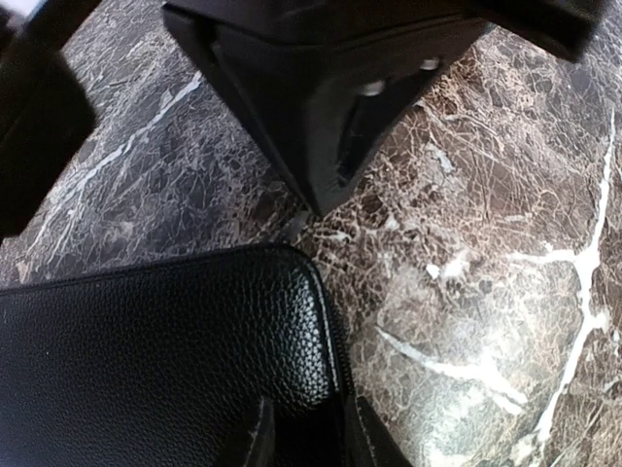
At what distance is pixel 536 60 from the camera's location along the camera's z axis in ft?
0.454

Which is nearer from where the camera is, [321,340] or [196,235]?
[321,340]

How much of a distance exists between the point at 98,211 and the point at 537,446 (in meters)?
0.236

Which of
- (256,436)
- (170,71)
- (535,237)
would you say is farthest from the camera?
(170,71)

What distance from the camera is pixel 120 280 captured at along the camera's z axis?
0.109m

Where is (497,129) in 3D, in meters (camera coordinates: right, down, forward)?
(0.091, -0.049, 0.132)

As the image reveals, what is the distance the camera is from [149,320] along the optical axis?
0.104 metres

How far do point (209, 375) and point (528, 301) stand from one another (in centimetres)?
12.4

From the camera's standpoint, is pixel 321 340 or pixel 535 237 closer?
pixel 321 340

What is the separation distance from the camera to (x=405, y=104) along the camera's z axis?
3.42 inches

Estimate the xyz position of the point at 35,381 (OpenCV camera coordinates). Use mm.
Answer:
(-117, 64, 103)

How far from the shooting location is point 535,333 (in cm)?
10.8

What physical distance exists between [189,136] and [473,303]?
0.491 feet

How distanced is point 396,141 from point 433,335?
0.269 ft

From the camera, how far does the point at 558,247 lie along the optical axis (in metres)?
0.115

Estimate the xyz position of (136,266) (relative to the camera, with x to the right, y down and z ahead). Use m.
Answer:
(-0.061, 0.012, 0.112)

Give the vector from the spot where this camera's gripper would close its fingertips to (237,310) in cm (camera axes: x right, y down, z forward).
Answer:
(-2.3, -3.0, 0.9)

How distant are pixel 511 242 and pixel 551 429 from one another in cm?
8.4

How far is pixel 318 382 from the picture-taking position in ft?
0.310

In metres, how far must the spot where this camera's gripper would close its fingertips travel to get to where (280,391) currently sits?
0.011

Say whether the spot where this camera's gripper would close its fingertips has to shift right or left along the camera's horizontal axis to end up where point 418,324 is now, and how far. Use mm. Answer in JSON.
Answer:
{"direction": "right", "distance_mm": 41}

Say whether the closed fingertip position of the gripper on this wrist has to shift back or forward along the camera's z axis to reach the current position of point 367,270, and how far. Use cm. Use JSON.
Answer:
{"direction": "forward", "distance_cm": 3.4}

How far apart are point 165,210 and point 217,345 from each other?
0.247ft

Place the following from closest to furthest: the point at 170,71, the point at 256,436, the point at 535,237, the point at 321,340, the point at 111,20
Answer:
1. the point at 256,436
2. the point at 321,340
3. the point at 535,237
4. the point at 170,71
5. the point at 111,20

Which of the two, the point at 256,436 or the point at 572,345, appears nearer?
the point at 256,436

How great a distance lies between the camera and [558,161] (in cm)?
12.4

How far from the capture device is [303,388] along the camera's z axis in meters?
0.094
